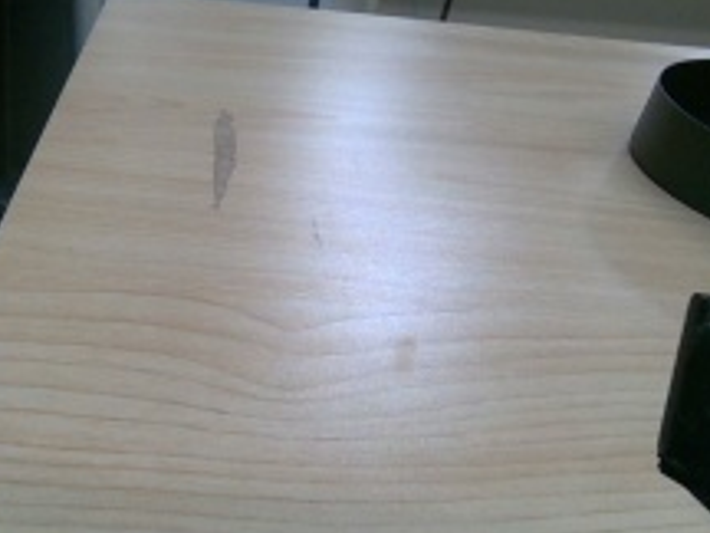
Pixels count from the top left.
[request] Work out how far the point at (60, 1) is from the camera's viewpoint.
[reply] around 110.3 cm
[request] I'd like the distance from the camera to the point at (363, 429).
[reply] around 17.8 cm
[request] How far into the scene is the point at (327, 472), counting from the camera?
[reply] around 16.3 cm
[request] Where along the depth axis is the point at (320, 136), counting from the camera?
[reply] around 32.0 cm
[request] I'd like the distance from the camera to the point at (649, 136).
[reply] around 34.4 cm
[request] The point at (652, 8) is how far from the camera?
[reply] around 133.5 cm
